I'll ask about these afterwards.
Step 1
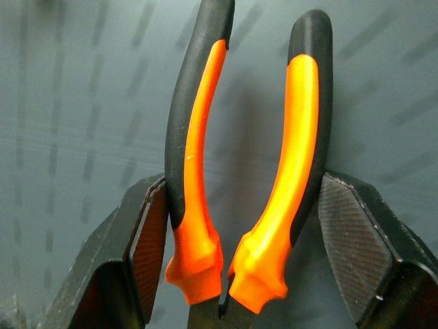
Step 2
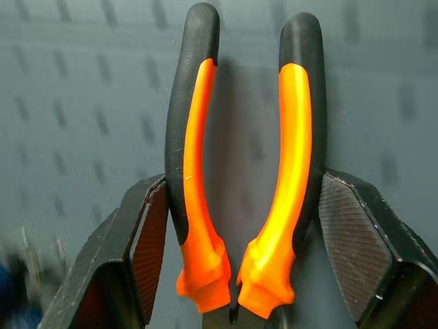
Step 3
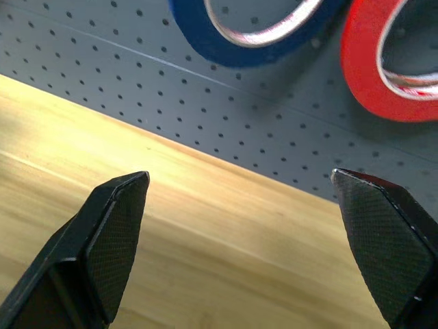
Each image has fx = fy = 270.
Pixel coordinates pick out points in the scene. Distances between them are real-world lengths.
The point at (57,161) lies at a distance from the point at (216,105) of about 7 inches.
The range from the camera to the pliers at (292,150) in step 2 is 3 inches.
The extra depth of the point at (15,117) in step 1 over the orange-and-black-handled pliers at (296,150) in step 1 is 4 inches.
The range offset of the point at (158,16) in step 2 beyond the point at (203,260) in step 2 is 1 inch.
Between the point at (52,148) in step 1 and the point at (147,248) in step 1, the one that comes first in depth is the point at (147,248) in step 1.
